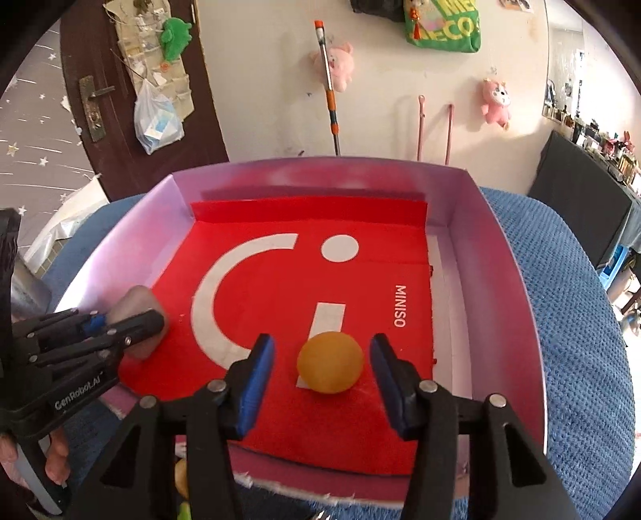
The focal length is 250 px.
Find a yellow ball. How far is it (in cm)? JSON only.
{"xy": [330, 360], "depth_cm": 13.5}
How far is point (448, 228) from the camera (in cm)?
21.5
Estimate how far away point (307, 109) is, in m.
1.008
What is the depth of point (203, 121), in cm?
97.6
